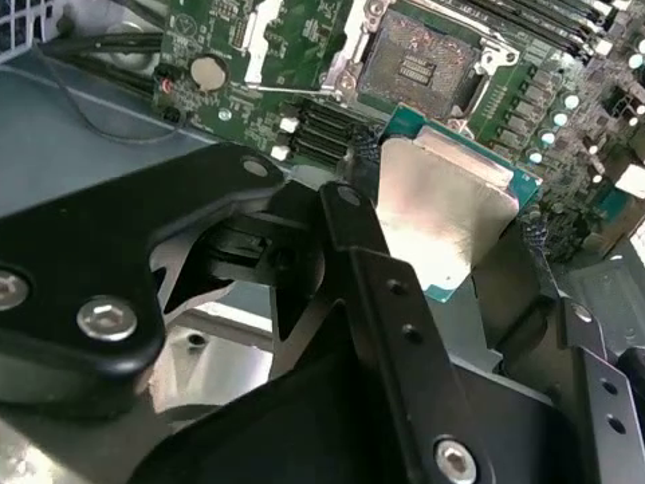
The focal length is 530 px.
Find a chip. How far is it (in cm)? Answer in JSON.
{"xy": [417, 66], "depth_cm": 31.1}
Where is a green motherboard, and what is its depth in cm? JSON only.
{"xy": [549, 39], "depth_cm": 30.0}
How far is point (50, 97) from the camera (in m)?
0.305
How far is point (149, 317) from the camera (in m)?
0.064
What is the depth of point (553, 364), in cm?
10.5
